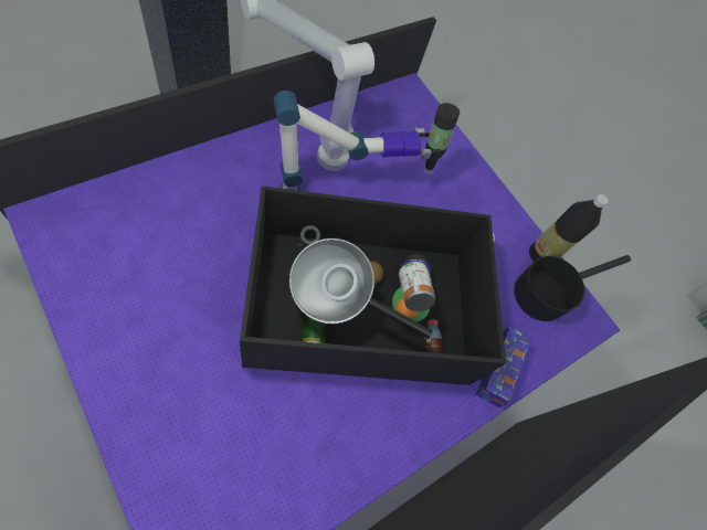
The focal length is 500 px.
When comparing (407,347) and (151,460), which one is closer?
(151,460)

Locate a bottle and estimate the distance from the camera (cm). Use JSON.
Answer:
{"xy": [441, 133], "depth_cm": 134.5}

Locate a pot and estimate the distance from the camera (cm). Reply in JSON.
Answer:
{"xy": [338, 285], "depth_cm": 129.4}

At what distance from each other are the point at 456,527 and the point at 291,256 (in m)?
0.81

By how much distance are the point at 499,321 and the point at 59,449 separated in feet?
5.61

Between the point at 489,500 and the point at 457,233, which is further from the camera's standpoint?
the point at 457,233

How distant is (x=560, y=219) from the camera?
1407 mm

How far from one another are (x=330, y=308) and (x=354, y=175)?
496 mm

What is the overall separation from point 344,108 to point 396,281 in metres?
0.50

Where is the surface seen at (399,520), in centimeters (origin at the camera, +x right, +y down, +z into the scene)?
(15.8, 87.9, 172.5)

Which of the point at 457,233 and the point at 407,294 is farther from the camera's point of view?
the point at 457,233

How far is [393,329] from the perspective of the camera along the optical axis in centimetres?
137.0

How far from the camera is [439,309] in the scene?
1.42 m

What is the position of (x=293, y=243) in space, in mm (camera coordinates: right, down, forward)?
(-172, -62, 1433)

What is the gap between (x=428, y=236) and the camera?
1419mm

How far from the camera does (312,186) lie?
153.6 centimetres

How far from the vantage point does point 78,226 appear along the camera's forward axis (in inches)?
53.08

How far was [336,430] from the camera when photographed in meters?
1.23

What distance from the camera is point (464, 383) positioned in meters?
1.33
